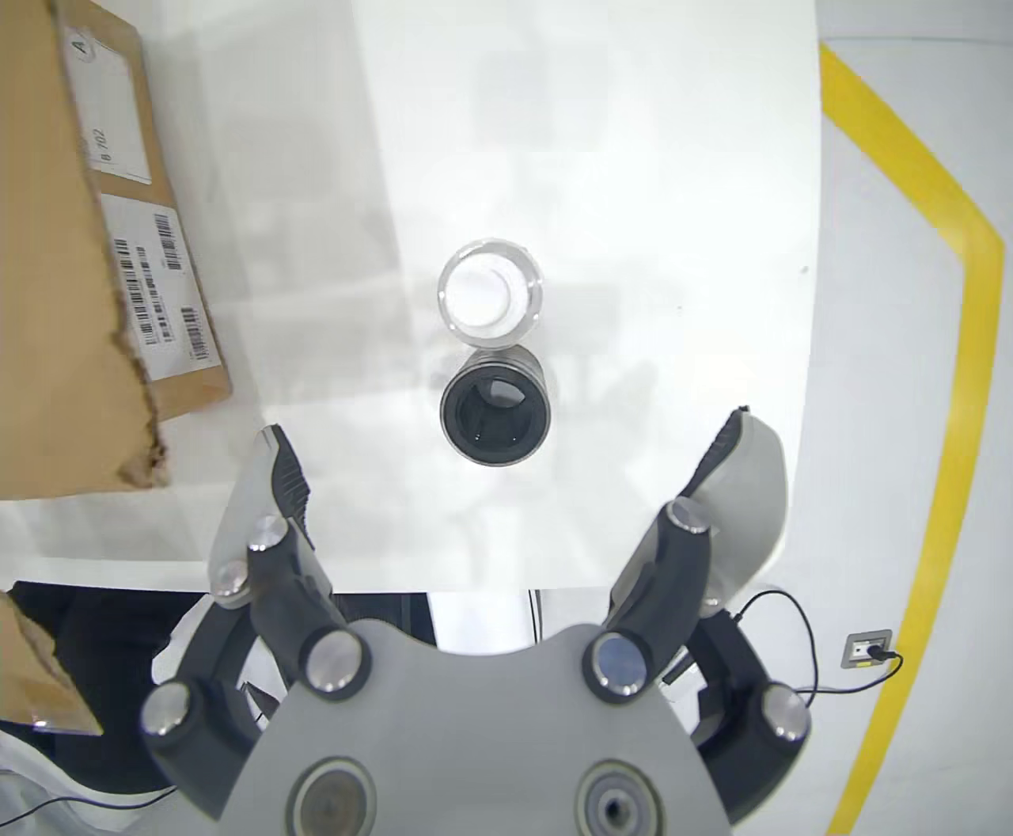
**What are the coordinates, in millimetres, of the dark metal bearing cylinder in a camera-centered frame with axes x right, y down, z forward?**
(0, 5, 244)

